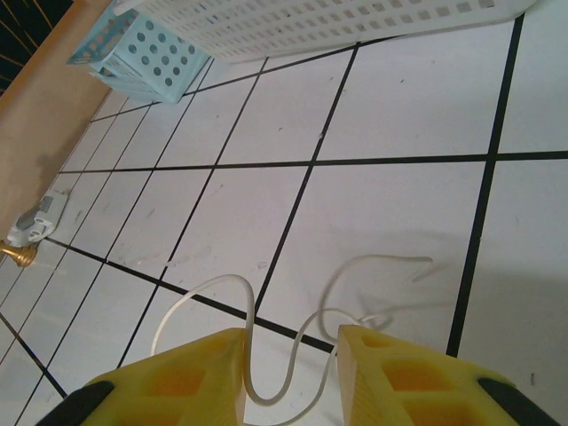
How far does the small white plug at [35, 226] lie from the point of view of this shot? Approximately 43.5 centimeters.
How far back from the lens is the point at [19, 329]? Approximately 36.2 centimeters.
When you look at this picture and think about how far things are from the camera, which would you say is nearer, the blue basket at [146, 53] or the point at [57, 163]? The blue basket at [146, 53].
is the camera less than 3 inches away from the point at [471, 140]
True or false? False.
